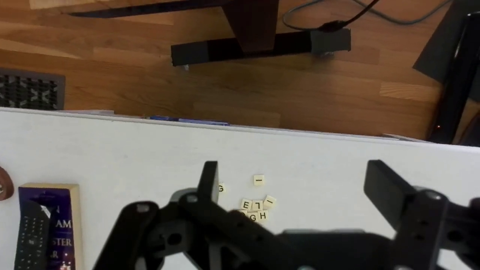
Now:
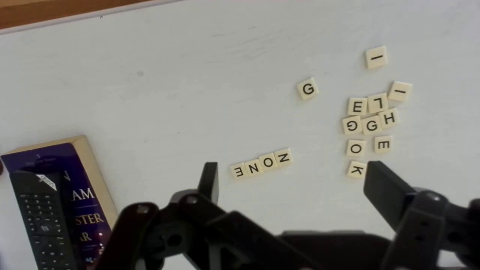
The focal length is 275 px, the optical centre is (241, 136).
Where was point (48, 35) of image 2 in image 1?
[77, 122]
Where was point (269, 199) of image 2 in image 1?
hidden
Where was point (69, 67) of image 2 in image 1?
[83, 143]
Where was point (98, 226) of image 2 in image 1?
[65, 248]
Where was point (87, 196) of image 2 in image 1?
[66, 226]
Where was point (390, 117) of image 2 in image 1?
[263, 215]
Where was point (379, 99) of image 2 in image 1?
[258, 203]
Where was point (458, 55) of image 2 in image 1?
[301, 189]
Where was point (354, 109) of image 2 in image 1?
[244, 206]
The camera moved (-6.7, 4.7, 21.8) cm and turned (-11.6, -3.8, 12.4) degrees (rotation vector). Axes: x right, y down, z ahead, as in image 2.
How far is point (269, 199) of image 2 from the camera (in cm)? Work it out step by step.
Same point in image 1: hidden, so can't triangulate
Estimated depth ≈ 34.9 cm
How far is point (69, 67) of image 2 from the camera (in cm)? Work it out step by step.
Same point in image 1: (83, 143)
Lens distortion: small
Corrected for the turn = (83, 143) rotated by (11.6, 3.8, -12.4) degrees = (105, 119)
Disparity in y = 119 − 67 = 52 px
Pixels from centre = 119 − 136 = -17 px
Depth = (focal length × move down − pixels from centre × move ahead) / disparity = (275 × 4.7 − (-17) × 21.8) / 52 = (1292.5 − (-370.6)) / 52 = 1663.1 / 52 = 32.0 cm
